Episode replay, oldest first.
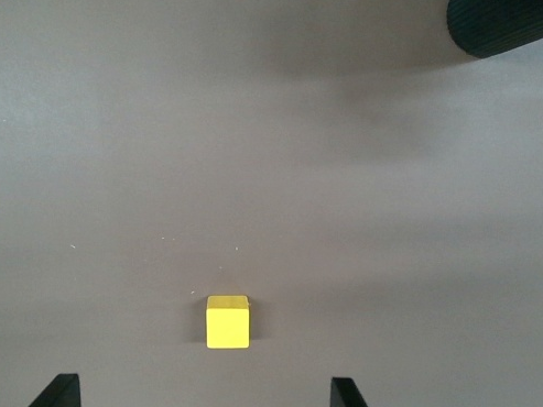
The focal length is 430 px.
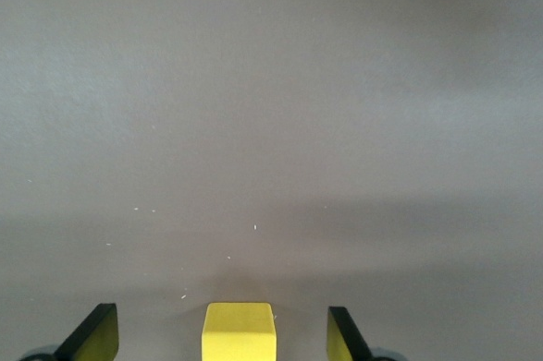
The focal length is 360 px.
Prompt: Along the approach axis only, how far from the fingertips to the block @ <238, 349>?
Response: Estimated 2.5 in.

